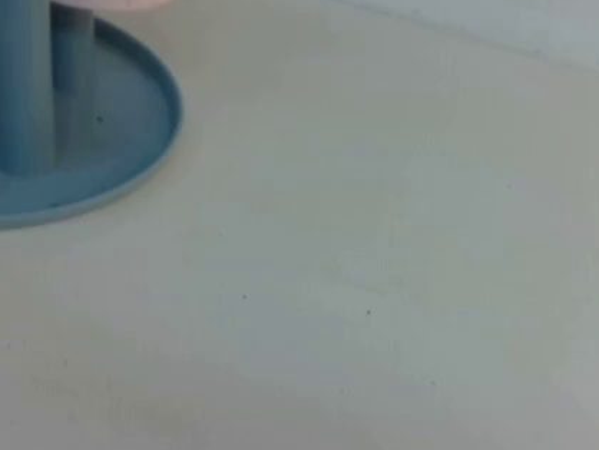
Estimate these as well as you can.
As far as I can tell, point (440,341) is 35.4 cm from the camera.
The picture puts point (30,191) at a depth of 38.0 cm.
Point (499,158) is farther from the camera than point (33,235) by 11.9 cm.
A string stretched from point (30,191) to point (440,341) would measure 18.5 cm.
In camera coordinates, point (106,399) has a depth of 30.0 cm.
